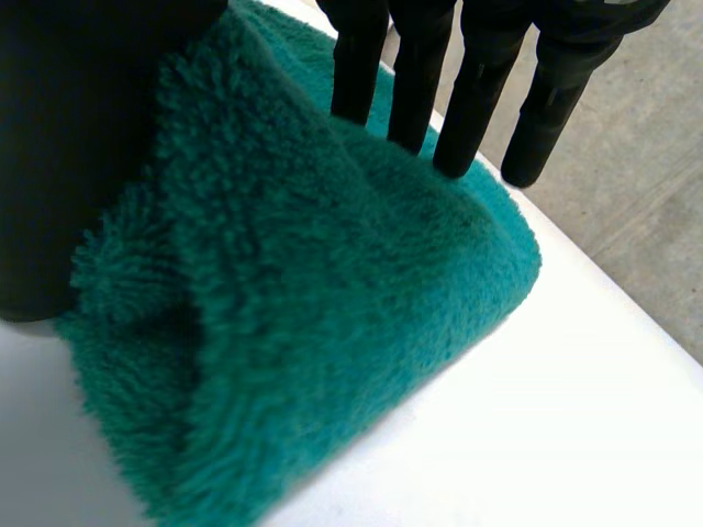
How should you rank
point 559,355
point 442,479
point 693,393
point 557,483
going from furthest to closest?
point 693,393 → point 559,355 → point 557,483 → point 442,479

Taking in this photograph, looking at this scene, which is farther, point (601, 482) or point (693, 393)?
point (693, 393)

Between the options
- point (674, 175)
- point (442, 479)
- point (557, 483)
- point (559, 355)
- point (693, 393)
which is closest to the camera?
point (442, 479)

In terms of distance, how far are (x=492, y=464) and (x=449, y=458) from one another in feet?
0.064

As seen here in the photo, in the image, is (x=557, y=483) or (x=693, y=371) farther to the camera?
(x=693, y=371)

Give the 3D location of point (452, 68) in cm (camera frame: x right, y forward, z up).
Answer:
(18.3, 75.5, 33.6)

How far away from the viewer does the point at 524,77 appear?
668 millimetres

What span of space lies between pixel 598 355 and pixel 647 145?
41.4cm

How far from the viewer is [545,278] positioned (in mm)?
340

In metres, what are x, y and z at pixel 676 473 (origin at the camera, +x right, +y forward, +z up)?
(0.164, 0.215, -0.107)

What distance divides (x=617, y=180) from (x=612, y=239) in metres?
0.080

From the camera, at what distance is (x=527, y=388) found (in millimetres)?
189

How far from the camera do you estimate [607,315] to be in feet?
1.250

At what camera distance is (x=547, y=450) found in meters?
0.162

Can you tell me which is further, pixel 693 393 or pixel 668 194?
pixel 668 194

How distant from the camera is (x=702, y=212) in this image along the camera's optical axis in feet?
1.684

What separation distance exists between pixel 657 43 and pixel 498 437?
631 mm

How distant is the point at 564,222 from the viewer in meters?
0.619

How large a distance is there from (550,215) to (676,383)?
325 mm

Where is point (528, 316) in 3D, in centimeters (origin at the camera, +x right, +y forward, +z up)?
(10.6, 25.3, -3.3)

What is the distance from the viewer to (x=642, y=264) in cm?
55.1

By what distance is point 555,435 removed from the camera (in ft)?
0.568
